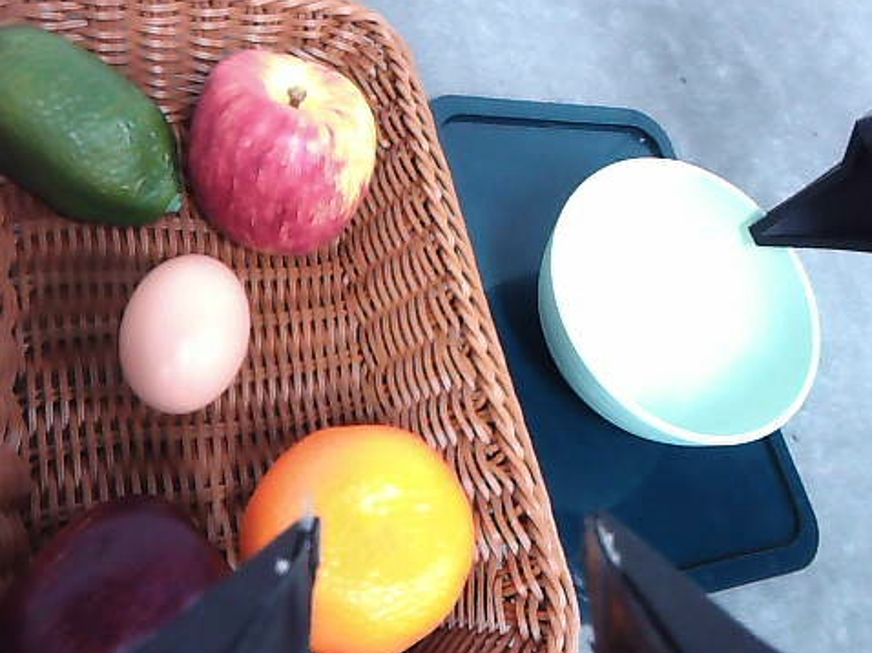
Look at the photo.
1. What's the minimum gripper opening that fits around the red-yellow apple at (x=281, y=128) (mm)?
67 millimeters.
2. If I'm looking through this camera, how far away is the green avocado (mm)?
286 millimeters.
